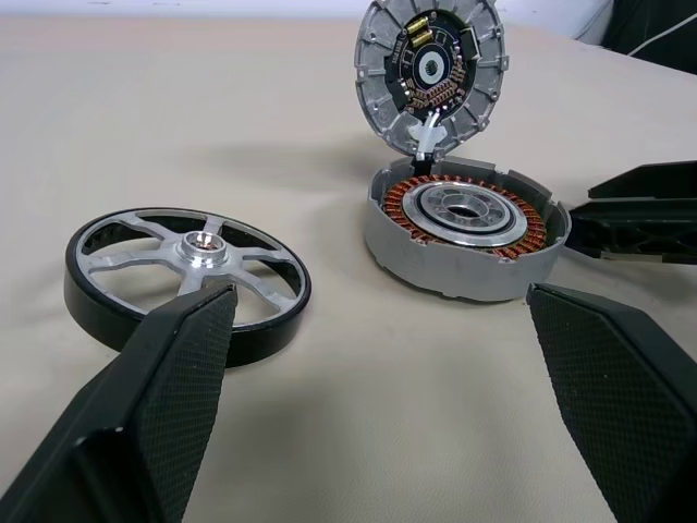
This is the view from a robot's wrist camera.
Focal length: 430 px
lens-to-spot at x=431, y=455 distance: 13.1 cm
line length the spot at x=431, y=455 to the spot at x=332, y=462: 3.1 cm
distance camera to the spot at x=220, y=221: 18.5 cm
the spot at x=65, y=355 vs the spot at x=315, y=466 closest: the spot at x=315, y=466
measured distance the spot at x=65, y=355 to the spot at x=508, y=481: 15.0 cm
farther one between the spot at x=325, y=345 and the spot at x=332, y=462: the spot at x=325, y=345
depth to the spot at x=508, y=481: 12.7 cm
